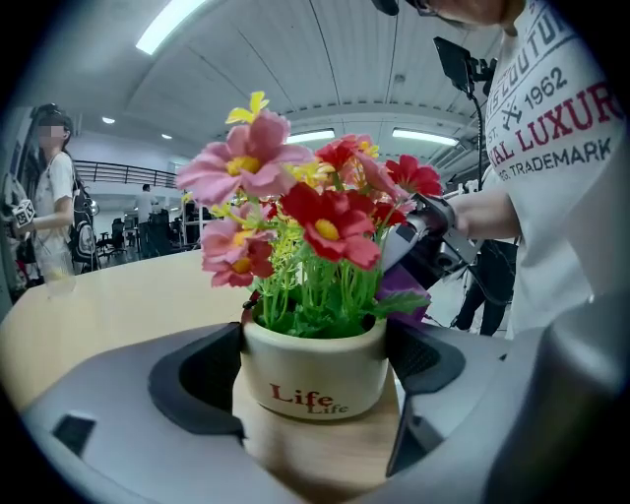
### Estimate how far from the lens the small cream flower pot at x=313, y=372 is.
2.8in from the camera.

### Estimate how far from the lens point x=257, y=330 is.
3.3in from the camera.

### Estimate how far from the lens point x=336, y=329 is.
3.6in from the camera.

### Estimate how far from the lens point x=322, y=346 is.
2.8in from the camera.

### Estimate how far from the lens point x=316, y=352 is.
2.8in from the camera.

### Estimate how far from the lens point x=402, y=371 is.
3.1in from the camera.

